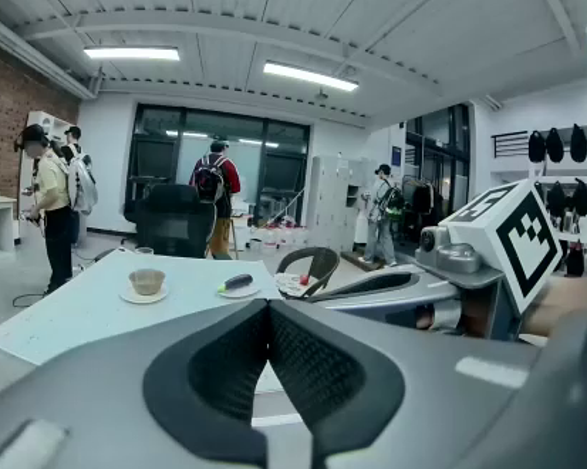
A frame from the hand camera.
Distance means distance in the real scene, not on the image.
Euclidean the spot at pixel x=117, y=108–the spot at pixel x=363, y=192: 15.6 ft
the spot at pixel x=445, y=287 vs the spot at pixel x=260, y=141 closest: the spot at pixel x=445, y=287
the spot at pixel x=115, y=64 range from camera: 6.4 ft
estimated depth of the spot at pixel x=357, y=141: 13.6 ft
